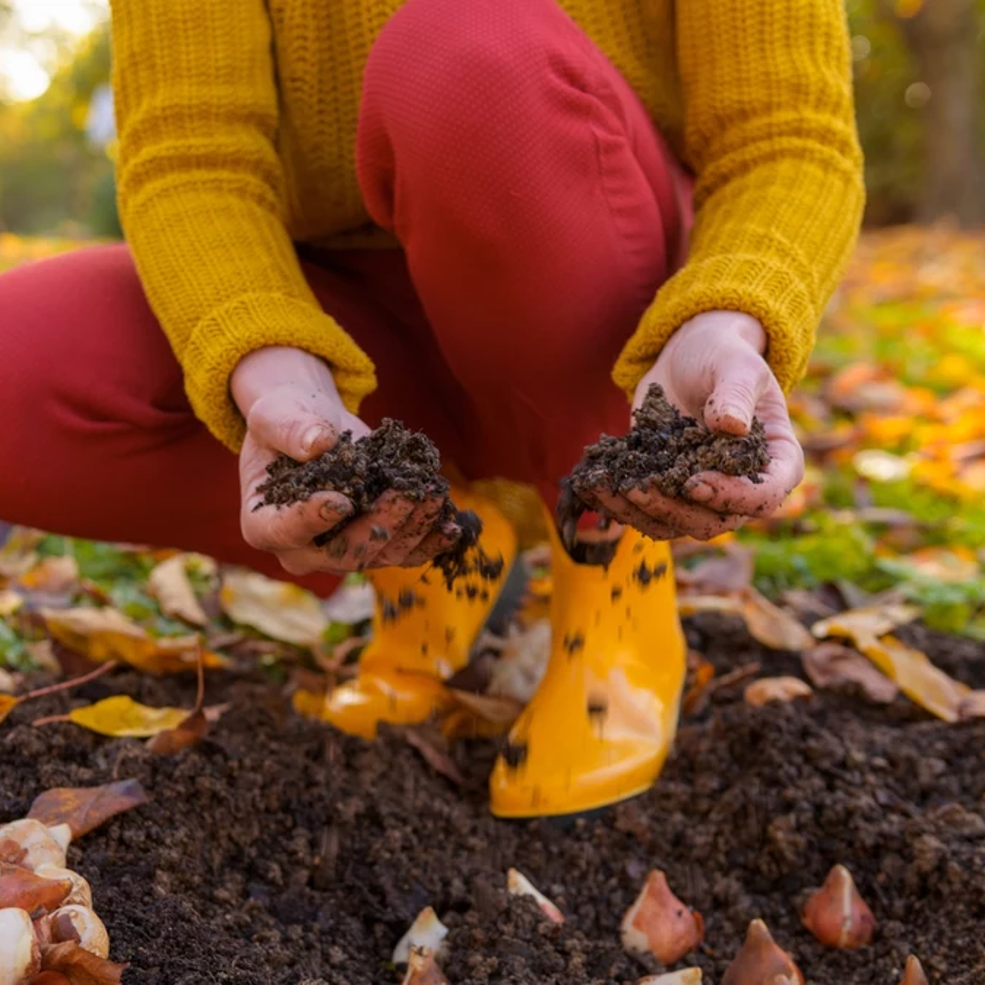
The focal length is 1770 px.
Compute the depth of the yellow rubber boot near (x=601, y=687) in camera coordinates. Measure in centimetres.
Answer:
103.3 cm.
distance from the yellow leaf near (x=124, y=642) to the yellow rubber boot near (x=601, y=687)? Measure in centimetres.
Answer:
30.4 cm.
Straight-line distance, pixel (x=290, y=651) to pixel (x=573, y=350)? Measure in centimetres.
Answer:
35.4 cm.
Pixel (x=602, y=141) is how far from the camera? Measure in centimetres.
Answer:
94.6 cm.
